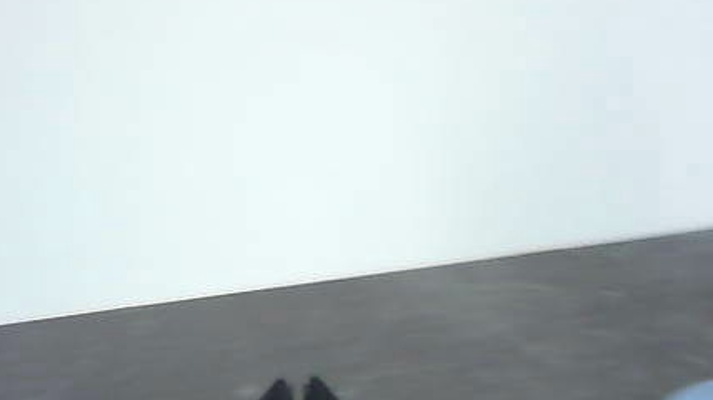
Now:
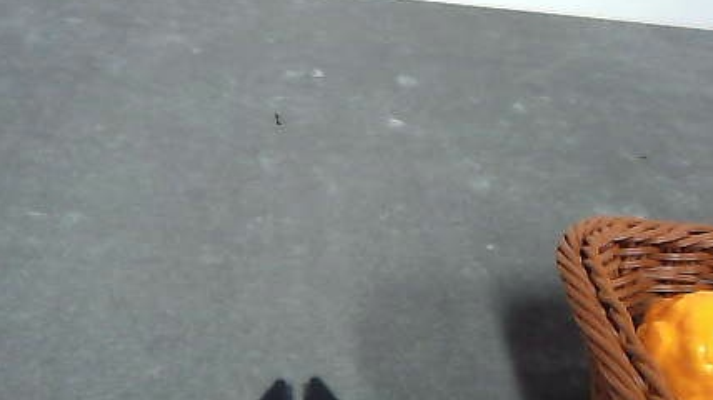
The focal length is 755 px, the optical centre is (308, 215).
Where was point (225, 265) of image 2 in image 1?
out of view
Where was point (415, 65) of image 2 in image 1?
[254, 370]
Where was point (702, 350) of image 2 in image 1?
out of view
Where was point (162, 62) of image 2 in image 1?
out of view
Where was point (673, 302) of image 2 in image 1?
out of view
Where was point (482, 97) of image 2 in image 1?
hidden
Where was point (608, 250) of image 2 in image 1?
out of view
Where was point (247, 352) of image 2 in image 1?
out of view
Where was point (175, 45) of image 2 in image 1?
out of view
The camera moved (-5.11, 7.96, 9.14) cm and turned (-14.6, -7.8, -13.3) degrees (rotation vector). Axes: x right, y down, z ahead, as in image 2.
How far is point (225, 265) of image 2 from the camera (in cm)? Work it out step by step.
Match in image 1: out of view, so can't triangulate
Depth by eye ≈ 35.0 cm
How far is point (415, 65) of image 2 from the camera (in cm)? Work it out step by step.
Match in image 1: (254, 370)
Lens distortion: small
With the camera's turn undone = (254, 370) rotated by (14.6, 7.8, 13.3) degrees = (345, 172)
Shift in y = 172 - 65 = 107 px
Pixels from centre = 172 - 215 = -43 px
Depth = (focal length · move down - pixels from centre · move ahead) / shift = (755 · 7.96 - (-43) · 9.14) / 107 = (6009.8 - (-393.02)) / 107 = 6402.82 / 107 = 59.8 cm
